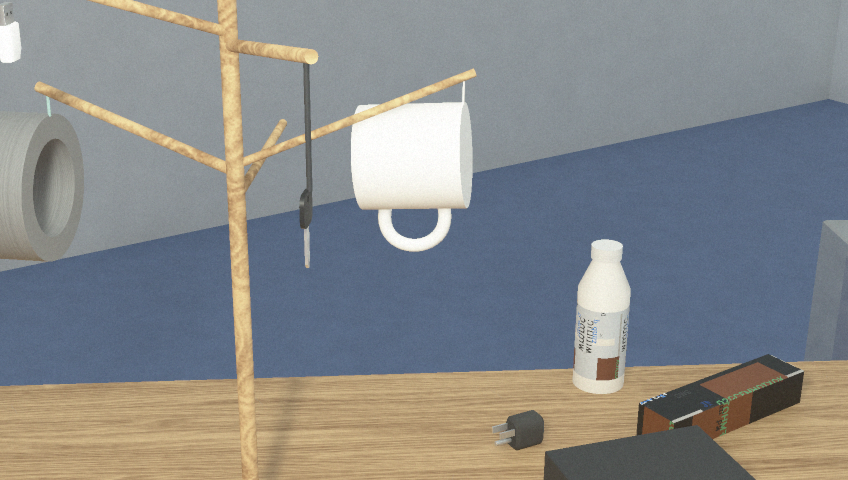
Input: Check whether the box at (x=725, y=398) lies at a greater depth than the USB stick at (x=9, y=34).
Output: yes
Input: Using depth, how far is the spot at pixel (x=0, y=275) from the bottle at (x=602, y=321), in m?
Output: Roughly 2.258 m in a straight line.
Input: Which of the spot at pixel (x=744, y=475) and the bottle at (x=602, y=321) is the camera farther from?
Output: The bottle at (x=602, y=321) sits farther back.
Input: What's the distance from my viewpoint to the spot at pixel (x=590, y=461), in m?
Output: Approximately 0.960 m.
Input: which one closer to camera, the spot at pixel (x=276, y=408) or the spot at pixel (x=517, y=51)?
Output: The spot at pixel (x=276, y=408) is nearer.
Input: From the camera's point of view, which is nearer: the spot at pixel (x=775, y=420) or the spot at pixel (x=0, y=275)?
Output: The closer one is the spot at pixel (x=775, y=420).
